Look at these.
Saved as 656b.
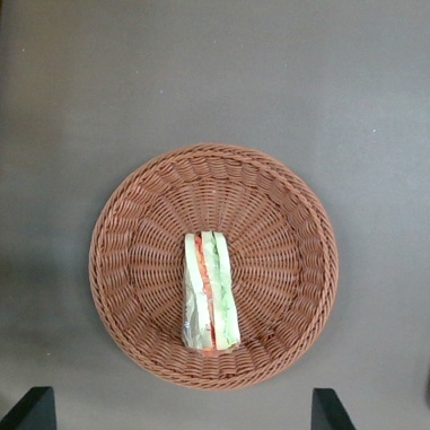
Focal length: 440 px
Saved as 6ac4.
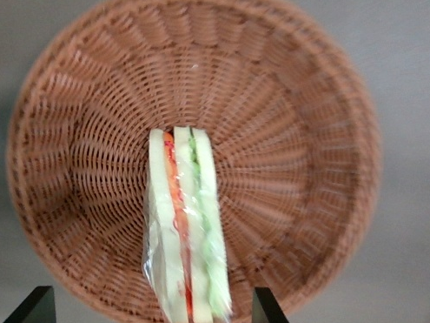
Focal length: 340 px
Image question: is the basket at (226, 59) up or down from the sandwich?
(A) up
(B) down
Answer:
(A)
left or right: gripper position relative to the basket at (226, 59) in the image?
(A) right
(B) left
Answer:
(B)
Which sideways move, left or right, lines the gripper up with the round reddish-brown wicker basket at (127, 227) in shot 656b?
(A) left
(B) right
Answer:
(A)
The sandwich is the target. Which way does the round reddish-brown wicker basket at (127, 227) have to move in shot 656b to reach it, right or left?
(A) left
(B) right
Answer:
(B)
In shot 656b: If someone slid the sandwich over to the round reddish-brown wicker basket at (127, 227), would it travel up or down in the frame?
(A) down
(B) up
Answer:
(B)
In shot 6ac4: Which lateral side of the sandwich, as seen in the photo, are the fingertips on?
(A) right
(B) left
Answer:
(B)
